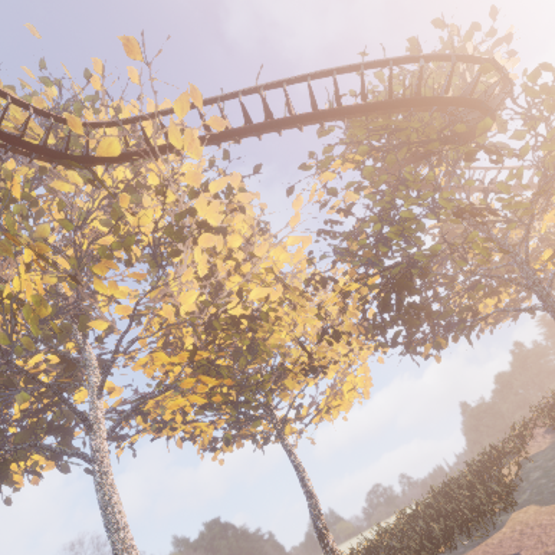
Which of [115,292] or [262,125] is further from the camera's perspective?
[115,292]

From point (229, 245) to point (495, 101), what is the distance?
15.3m

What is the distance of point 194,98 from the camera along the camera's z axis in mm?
16718

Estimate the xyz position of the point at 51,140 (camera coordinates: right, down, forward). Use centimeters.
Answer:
(-1123, -676, 2204)

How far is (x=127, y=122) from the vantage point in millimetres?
18943

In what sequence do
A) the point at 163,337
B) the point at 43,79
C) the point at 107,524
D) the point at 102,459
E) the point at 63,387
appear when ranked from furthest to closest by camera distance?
the point at 163,337, the point at 63,387, the point at 43,79, the point at 102,459, the point at 107,524

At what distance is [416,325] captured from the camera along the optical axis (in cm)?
2043

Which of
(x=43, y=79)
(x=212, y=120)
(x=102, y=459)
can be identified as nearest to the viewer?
(x=212, y=120)

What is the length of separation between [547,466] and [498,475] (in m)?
2.41

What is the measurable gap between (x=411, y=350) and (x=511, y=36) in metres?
16.0

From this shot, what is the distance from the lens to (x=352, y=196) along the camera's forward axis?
934 inches

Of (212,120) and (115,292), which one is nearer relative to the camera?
(212,120)

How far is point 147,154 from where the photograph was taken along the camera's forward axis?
63.5ft

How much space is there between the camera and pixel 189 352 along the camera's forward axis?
2214cm

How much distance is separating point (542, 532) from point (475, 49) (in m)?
19.2

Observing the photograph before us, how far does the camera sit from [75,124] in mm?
16928

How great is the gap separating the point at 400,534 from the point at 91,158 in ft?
76.8

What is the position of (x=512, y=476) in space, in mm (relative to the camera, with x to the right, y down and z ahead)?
(12076, 10366, 24645)

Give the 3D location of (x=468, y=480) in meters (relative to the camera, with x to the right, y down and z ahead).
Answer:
(10.71, 11.61, 26.83)

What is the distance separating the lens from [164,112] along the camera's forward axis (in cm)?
1878

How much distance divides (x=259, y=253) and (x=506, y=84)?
38.7 ft

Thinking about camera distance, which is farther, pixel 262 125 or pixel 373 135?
pixel 373 135

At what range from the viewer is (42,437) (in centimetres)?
2793
